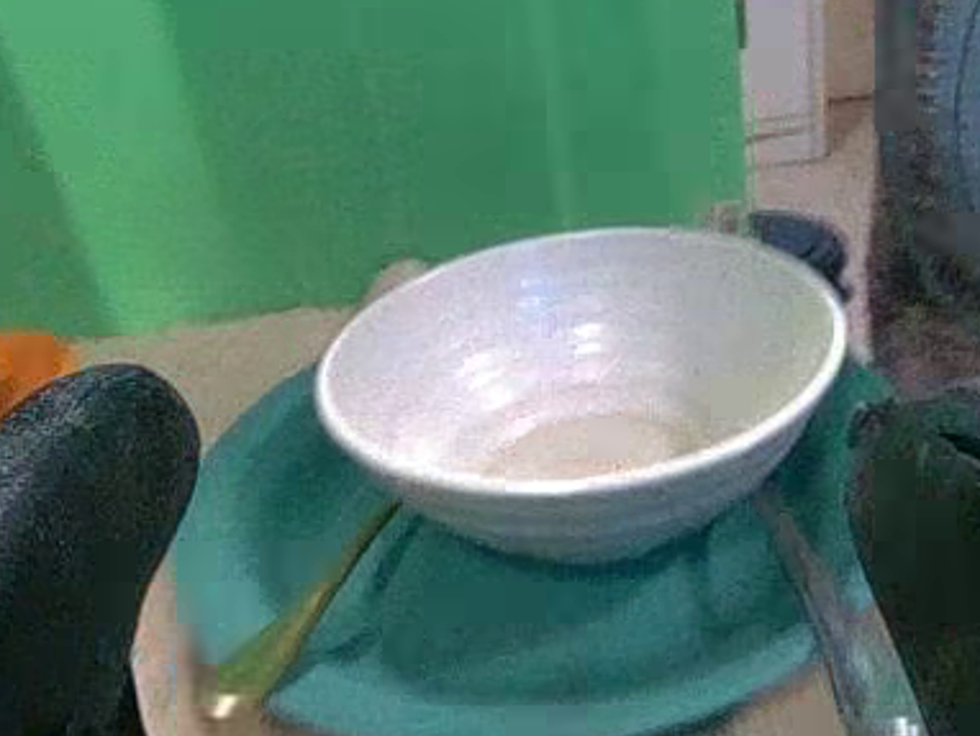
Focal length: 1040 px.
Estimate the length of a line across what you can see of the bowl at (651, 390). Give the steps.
True size ≈ 12.9 cm
Endpoints: (324, 427), (836, 370)
Size in pixels = √((836 − 324)² + (427 − 370)²) = 515 px
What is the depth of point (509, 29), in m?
0.433
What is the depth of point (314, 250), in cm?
49.1
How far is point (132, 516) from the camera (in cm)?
8.5
